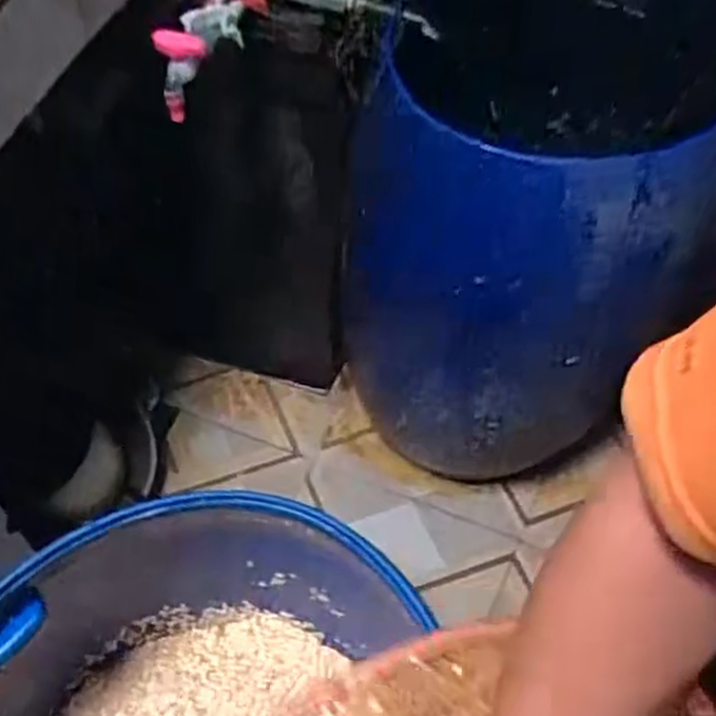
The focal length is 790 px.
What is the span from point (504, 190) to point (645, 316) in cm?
33.0

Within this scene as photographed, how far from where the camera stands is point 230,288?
1328 millimetres

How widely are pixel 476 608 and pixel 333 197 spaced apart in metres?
0.704

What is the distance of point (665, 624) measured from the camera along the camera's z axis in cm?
37.8

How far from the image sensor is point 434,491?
1477 mm

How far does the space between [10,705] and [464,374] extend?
2.584 ft

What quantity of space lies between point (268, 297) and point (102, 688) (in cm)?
67.7

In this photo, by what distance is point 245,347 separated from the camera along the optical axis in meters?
1.472

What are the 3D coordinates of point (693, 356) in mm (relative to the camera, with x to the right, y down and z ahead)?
(133, 5, 351)

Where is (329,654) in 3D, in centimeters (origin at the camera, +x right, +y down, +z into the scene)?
(-4.0, 41.1, 103.4)

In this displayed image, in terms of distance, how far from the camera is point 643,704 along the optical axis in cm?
38.1

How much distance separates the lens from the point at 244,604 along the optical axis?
1.055m

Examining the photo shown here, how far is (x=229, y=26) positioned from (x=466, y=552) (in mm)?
892

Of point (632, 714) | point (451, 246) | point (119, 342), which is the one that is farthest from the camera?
point (119, 342)

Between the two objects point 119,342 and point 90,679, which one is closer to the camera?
point 90,679

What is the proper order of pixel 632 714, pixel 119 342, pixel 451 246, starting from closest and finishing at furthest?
pixel 632 714, pixel 451 246, pixel 119 342

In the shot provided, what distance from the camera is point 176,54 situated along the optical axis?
92.2 centimetres

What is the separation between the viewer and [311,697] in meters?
0.724

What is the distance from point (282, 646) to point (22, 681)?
370 mm

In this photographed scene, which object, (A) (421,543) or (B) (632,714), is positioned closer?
(B) (632,714)

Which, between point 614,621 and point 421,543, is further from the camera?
point 421,543

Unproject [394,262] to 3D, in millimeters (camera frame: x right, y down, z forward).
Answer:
(40, -116, 1134)

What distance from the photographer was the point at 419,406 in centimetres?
122.9
